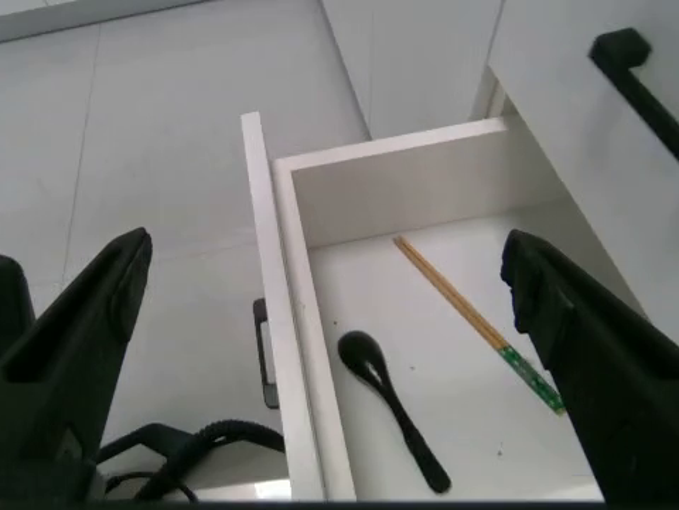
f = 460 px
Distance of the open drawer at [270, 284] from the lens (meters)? 0.320 m
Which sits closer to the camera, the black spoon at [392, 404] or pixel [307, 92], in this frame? the black spoon at [392, 404]
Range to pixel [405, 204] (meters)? 0.503 m
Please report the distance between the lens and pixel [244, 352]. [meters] 0.853 m
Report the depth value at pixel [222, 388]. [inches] 32.3 in
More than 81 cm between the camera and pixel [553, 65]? no
